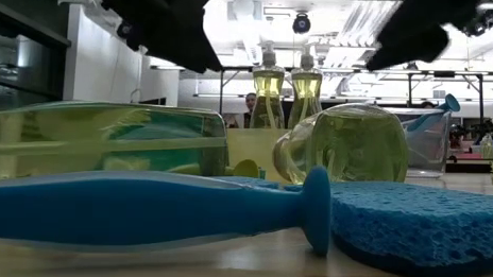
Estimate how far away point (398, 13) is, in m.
0.28
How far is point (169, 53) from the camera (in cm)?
45.9
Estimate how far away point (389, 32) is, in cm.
27.9
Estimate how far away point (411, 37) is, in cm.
34.8
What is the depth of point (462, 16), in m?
0.33
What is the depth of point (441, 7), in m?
0.27
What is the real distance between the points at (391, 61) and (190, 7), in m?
0.21
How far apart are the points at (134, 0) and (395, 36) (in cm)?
28.1
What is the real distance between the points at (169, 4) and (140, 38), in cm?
12.8
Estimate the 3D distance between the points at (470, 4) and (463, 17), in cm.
7.0
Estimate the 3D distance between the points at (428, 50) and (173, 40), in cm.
26.6
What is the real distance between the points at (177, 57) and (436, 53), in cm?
31.8
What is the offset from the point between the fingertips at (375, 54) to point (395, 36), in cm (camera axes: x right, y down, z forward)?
0.7, -0.8, -3.3
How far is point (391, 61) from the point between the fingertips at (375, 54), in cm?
3.6
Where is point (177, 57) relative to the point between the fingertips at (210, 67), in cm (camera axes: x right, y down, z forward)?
-4.4, -1.3, -0.1
